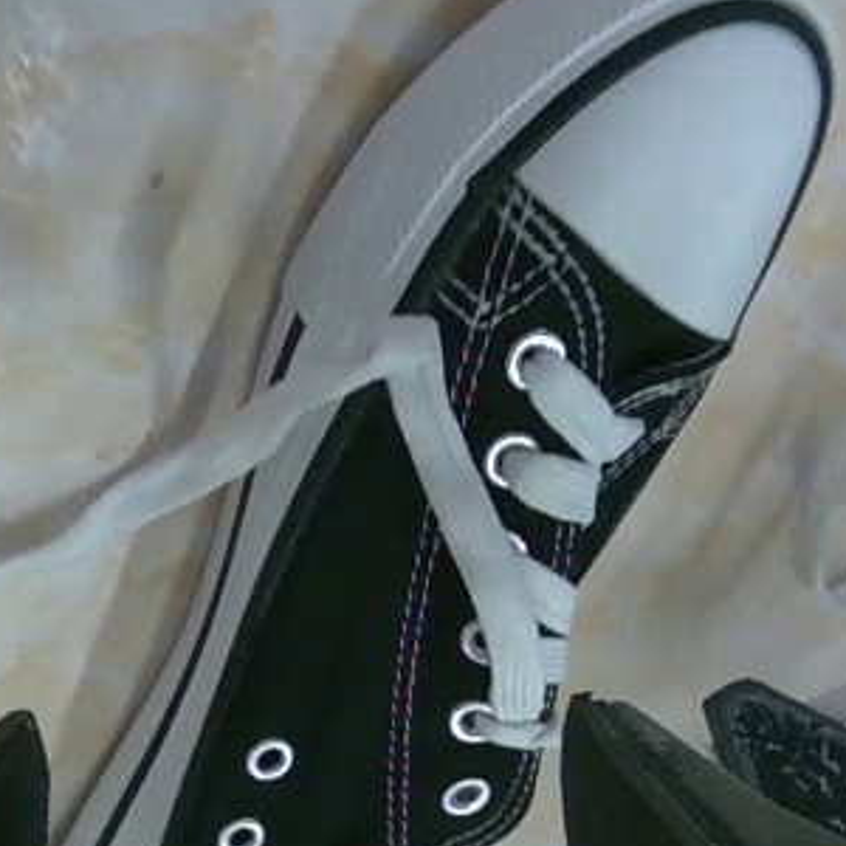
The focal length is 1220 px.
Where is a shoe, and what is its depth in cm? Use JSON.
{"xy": [542, 235], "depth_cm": 18.1}
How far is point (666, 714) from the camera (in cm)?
35.8
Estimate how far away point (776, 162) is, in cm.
19.7
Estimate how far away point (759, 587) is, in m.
0.347
